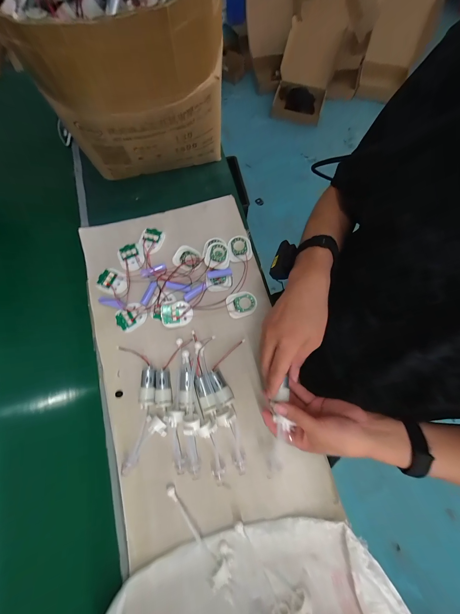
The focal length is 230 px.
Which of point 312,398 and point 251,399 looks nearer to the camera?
point 312,398

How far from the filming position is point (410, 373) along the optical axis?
0.299 m

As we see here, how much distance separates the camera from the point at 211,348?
42.0 cm

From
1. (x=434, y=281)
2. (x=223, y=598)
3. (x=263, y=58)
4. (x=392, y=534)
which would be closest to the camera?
(x=434, y=281)

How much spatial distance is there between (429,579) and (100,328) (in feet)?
5.671

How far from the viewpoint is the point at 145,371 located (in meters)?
0.402

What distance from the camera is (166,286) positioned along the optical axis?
0.457 m

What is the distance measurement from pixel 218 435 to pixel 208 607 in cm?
21.6

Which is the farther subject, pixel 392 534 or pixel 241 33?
pixel 241 33

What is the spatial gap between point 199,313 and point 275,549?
37.7cm

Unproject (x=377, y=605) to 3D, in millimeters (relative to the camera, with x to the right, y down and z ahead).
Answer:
(188, 380, 298)

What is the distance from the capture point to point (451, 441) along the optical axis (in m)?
0.306

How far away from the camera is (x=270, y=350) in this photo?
0.308m

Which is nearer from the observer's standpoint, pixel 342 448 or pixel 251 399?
pixel 342 448

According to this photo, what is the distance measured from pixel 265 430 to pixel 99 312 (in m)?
0.373

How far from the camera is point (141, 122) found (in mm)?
379

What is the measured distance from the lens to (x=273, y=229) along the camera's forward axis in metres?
1.568

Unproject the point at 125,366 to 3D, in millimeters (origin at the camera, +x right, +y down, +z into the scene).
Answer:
(-189, 108, 422)

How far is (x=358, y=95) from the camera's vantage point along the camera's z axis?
5.709ft

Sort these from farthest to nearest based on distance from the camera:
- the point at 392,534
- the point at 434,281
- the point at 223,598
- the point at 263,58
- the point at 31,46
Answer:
the point at 263,58
the point at 392,534
the point at 223,598
the point at 31,46
the point at 434,281

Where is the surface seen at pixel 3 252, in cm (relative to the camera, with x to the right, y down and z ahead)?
(-62.9, -15.2, 64.8)

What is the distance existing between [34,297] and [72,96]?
25.00 inches

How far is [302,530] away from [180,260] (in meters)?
0.497
